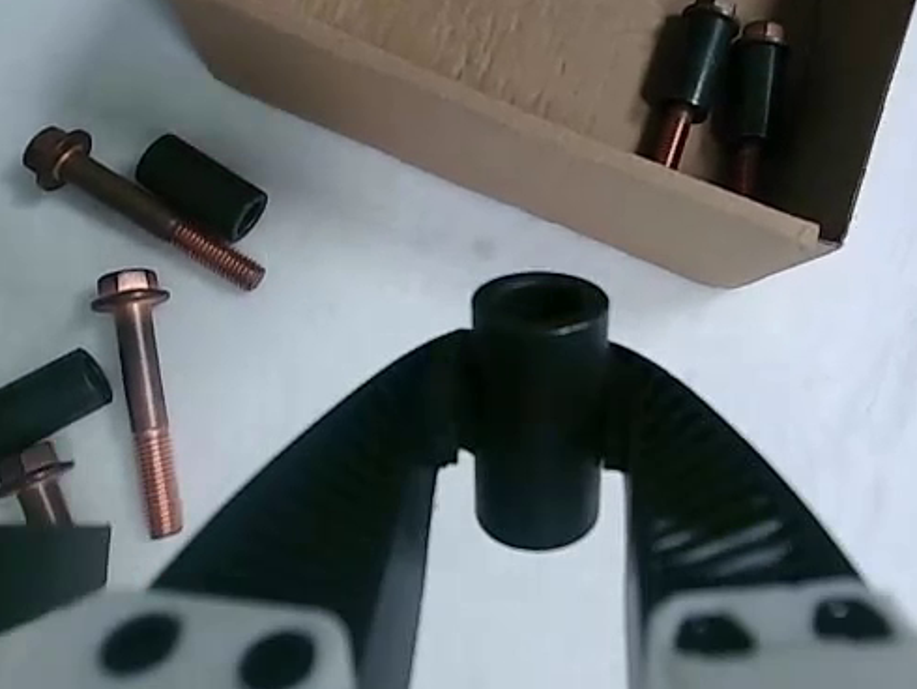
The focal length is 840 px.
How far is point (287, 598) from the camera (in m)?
0.080
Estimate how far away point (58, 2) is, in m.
0.270
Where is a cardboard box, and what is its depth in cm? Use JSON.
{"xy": [468, 36], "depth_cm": 28.8}
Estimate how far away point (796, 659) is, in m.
0.074
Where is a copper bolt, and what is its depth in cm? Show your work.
Position in the image: (131, 291)
Edges: (128, 270), (142, 490)
Size in pixels = √((142 - 128)² + (490 - 270)²) = 220 px
Physical size ≈ 6.1 cm
Distance = focal length · physical size / size in pixels = 840 · 6.1 / 220 = 23.3 cm
